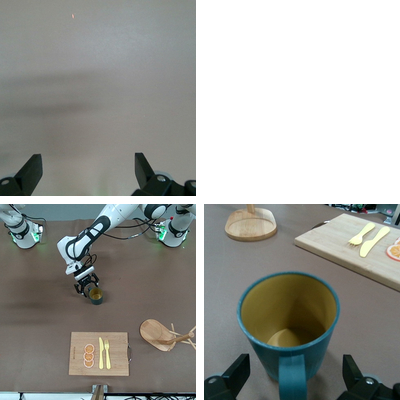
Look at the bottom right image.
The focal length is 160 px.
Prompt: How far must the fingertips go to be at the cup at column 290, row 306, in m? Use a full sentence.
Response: The separation between the fingertips and the cup at column 290, row 306 measures 0.065 meters.

